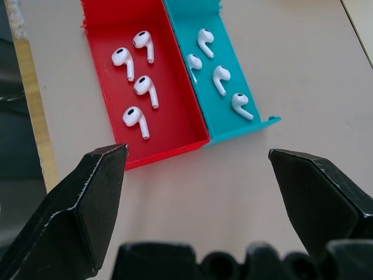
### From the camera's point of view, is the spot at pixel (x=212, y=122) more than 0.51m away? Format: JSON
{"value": false}

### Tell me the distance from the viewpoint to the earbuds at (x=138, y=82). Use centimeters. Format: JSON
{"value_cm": 21.3}

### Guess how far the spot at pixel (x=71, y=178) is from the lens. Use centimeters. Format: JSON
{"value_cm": 6.5}

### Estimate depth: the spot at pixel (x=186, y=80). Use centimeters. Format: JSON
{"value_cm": 20.7}

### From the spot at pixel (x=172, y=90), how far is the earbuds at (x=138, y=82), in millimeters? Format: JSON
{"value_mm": 34}

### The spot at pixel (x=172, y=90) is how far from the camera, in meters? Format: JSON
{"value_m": 0.228}

